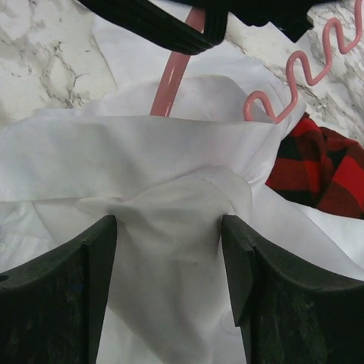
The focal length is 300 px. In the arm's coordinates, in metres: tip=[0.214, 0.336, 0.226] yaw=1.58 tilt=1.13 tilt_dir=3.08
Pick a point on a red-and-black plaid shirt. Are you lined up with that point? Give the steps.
Red-and-black plaid shirt: at (341, 168)
Spot straight below the gripper: (168, 219)
Offset right in the image ≈ 0.158 m
Offset up in the image ≈ 0.055 m
Image right, in the arm's axes = (cos(yaw), sin(yaw)) = (cos(1.58), sin(1.58)) = (-0.009, 1.000)
Image up, in the arm's axes = (-sin(yaw), cos(yaw)) = (-1.000, -0.009)
Move = offset right × image right + offset up × image up = 0.158 × (-0.009, 1.000) + 0.055 × (-1.000, -0.009) = (-0.056, 0.158) m
Goal = tip + move = (0.214, 0.336) + (-0.056, 0.158) = (0.158, 0.494) m
Distance to move = √((-0.056)² + 0.158²) = 0.168 m
Lined up (within 0.02 m)? 0.168 ≥ 0.02, so no
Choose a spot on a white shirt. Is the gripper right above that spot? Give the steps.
White shirt: at (167, 152)
Spot straight below the gripper: (168, 219)
Offset right in the image ≈ 0.000 m
Offset up in the image ≈ 0.039 m
Image right, in the arm's axes = (cos(yaw), sin(yaw)) = (cos(1.58), sin(1.58)) = (-0.009, 1.000)
Image up, in the arm's axes = (-sin(yaw), cos(yaw)) = (-1.000, -0.009)
Move = offset right × image right + offset up × image up = 0.000 × (-0.009, 1.000) + 0.039 × (-1.000, -0.009) = (-0.039, 0.000) m
Goal = tip + move = (0.214, 0.336) + (-0.039, 0.000) = (0.175, 0.336) m
Distance to move = √((-0.039)² + 0.000²) = 0.039 m
Lined up (within 0.02 m)? 0.039 ≥ 0.02, so no
